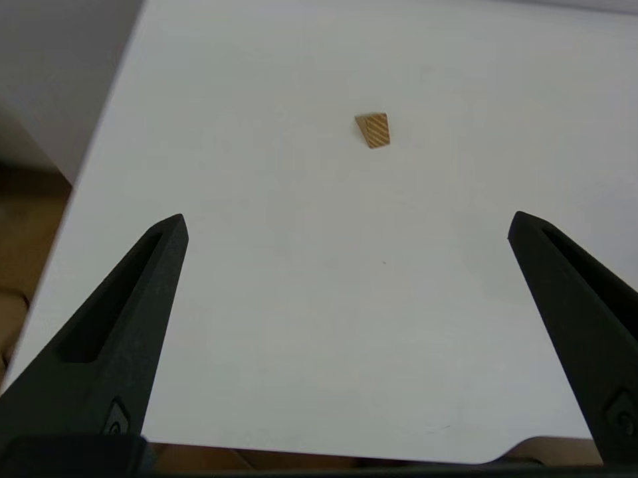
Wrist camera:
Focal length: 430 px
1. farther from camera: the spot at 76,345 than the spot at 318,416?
Nope.
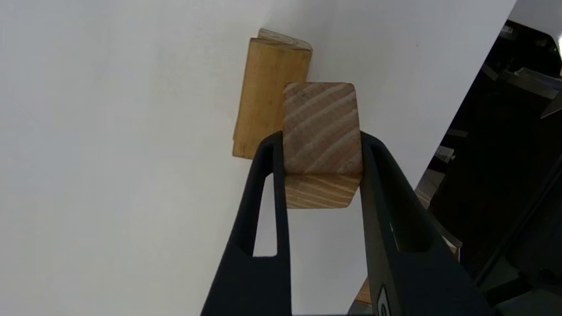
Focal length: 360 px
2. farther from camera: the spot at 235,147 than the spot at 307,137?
Yep.
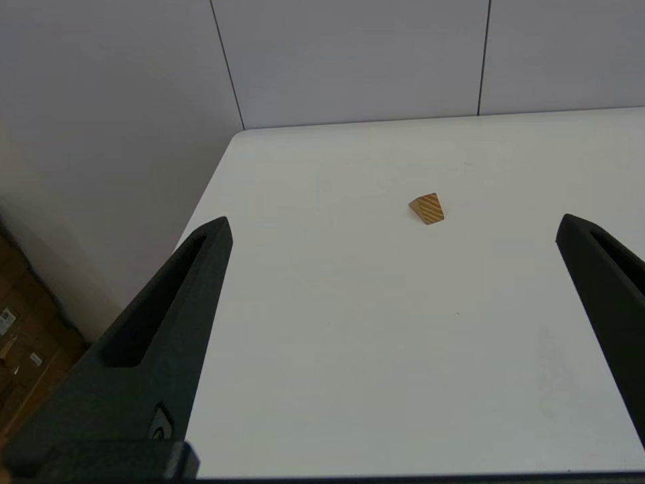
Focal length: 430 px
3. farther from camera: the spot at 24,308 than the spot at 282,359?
Yep.
